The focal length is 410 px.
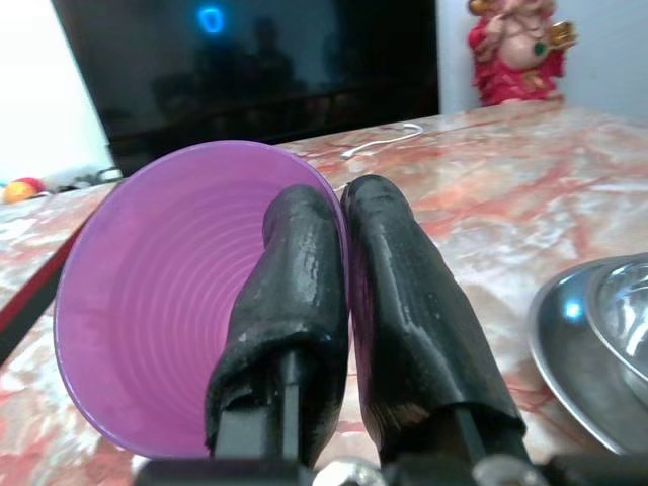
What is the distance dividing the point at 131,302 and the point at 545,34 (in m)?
1.49

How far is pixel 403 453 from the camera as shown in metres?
0.07

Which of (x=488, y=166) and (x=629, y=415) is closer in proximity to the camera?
(x=629, y=415)

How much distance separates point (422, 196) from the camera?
53.8cm

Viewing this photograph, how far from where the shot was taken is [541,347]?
0.24 metres

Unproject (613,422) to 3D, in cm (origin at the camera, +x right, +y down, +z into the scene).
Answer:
(14.3, 9.0, 20.0)

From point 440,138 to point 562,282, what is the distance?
0.55m

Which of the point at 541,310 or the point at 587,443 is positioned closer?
the point at 587,443

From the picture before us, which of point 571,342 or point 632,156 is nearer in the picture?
point 571,342

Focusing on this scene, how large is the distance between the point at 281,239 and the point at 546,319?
24.7cm

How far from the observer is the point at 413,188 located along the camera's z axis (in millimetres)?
568

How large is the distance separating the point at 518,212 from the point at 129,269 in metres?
0.44

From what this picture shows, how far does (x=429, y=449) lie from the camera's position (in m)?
0.07

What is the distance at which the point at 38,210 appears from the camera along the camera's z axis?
32.39 inches

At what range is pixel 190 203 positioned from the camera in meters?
0.12

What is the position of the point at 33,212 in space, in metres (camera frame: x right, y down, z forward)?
(-0.572, -0.055, 0.813)

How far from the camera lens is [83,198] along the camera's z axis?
84.9 cm

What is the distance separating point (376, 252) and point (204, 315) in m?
0.08

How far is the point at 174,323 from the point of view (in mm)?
122

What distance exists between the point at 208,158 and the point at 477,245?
0.35m

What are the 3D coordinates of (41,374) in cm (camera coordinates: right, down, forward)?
(-22.8, 10.9, 33.3)

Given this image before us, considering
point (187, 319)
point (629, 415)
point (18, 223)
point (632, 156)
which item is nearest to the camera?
point (187, 319)

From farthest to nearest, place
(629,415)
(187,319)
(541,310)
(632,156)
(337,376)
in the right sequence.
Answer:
(632,156)
(541,310)
(629,415)
(187,319)
(337,376)
